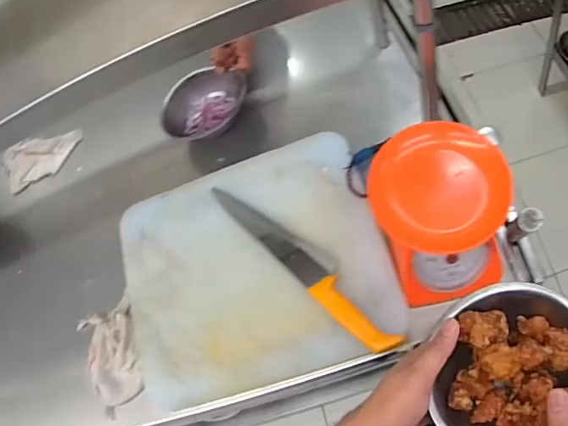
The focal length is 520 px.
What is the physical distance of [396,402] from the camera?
0.422 meters

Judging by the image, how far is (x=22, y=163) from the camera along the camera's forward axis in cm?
98.2

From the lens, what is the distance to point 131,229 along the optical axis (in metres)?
0.829

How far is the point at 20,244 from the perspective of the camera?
957 millimetres

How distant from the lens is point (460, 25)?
1.975 metres

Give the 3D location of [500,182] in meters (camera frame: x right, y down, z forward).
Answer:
(0.249, -0.038, 0.568)

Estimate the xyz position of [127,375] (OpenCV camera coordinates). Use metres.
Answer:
(-0.238, 0.241, 0.735)

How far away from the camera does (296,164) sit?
0.801 metres

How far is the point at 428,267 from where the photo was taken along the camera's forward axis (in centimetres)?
67.3

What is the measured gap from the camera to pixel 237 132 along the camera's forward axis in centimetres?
89.5

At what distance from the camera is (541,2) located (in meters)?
1.899

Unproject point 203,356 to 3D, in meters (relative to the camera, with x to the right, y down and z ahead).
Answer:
(-0.115, 0.202, 0.715)
